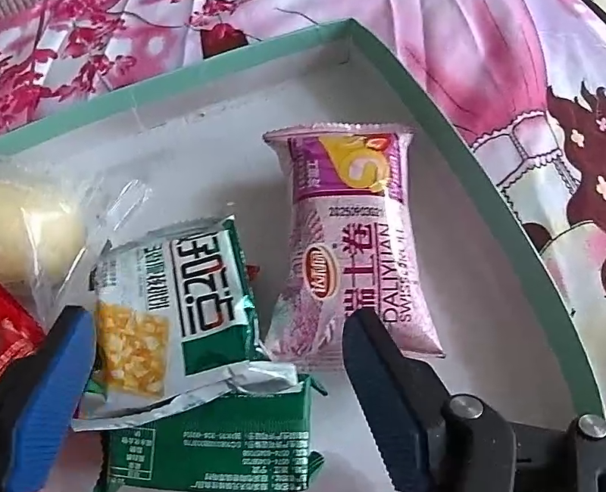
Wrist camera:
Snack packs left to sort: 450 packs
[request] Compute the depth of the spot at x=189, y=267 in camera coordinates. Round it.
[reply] 14 cm
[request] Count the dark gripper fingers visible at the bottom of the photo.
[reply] There are two dark gripper fingers visible.
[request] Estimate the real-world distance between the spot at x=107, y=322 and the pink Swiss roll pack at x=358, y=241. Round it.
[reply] 9 cm
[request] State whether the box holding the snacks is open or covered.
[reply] Open at the top
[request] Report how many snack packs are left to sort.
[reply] 450 packs
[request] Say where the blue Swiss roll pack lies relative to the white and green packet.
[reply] The Swiss roll pack is pink, not blue, and it lies to the right of the white and green packet.
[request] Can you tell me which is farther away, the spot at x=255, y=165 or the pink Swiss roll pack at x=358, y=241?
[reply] the spot at x=255, y=165
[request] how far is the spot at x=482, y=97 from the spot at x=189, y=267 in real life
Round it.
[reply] 18 cm
